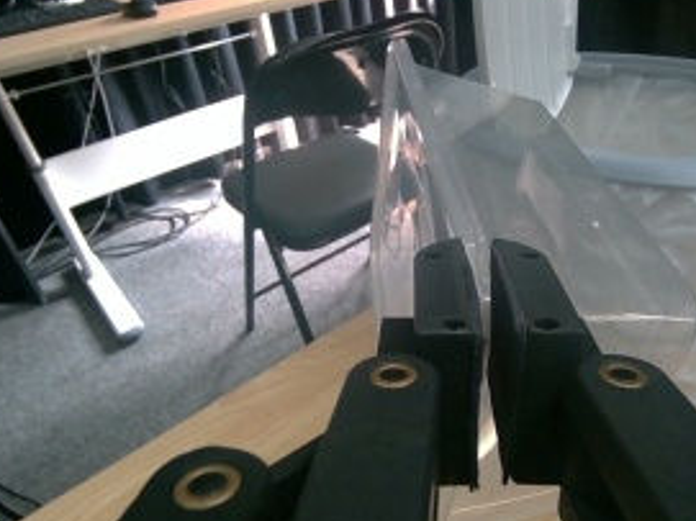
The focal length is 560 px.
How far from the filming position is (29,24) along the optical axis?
1.321 m

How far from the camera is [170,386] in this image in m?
1.398

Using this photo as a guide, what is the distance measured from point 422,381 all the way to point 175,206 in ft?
7.093

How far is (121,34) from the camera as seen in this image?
1226 mm

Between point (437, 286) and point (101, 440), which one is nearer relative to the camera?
point (437, 286)

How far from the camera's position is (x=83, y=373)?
148.7 cm

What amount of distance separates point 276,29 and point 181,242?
0.802m

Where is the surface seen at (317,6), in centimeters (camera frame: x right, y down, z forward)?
(-10.1, -90.0, 200.7)

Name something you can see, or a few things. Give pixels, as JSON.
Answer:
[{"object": "thin transparent wall", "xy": [522, 204]}]

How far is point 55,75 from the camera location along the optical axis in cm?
172.9

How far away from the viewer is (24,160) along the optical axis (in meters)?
1.562

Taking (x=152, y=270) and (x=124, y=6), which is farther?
(x=152, y=270)

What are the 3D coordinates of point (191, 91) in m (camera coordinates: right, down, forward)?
(-0.511, -0.563, 1.938)

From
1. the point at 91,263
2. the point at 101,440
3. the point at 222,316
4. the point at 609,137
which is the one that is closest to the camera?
the point at 609,137

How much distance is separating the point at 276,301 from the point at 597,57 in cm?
128.7

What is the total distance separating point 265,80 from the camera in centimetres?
86.7

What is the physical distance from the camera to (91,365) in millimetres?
1506

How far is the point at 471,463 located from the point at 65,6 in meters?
1.647
